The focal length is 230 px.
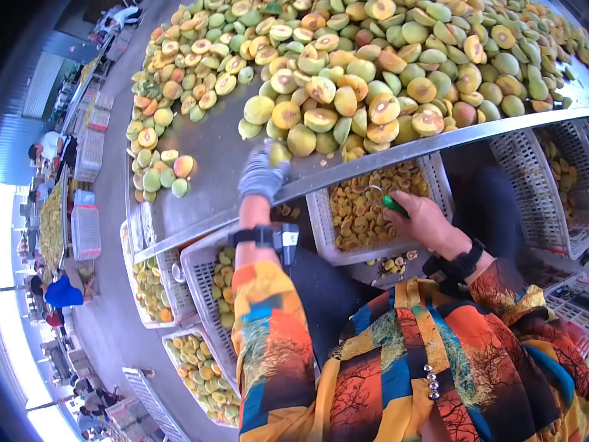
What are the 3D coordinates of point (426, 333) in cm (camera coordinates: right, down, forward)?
(15.8, 13.7, 21.7)

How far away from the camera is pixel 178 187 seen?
0.58 metres

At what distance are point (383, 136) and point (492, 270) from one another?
0.27 metres

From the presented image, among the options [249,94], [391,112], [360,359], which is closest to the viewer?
[360,359]

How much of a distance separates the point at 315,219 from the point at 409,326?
0.38m

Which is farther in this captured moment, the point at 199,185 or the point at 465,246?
the point at 199,185

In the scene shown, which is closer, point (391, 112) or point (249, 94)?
point (391, 112)

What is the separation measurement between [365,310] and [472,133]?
382 mm

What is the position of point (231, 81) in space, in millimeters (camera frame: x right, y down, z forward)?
(-180, -377, 516)

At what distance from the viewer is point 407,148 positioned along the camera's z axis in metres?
0.33

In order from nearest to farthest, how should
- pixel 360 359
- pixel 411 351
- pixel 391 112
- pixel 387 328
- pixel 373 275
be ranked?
1. pixel 411 351
2. pixel 360 359
3. pixel 387 328
4. pixel 391 112
5. pixel 373 275

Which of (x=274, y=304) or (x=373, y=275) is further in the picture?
(x=373, y=275)

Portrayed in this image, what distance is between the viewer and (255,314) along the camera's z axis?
0.29 metres

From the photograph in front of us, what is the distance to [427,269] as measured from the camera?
32.0 centimetres

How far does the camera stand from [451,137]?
0.985 ft

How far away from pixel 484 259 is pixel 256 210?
0.36 metres

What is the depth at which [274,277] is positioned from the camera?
32.3cm

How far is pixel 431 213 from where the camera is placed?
0.30 metres

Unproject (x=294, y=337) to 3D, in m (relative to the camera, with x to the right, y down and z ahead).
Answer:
(-0.002, 0.157, 0.279)

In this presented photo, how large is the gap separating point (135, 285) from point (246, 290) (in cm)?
99.9

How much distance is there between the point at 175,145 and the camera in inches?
25.00

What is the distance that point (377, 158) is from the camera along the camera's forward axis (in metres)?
0.35

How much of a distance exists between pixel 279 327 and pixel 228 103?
22.80 inches
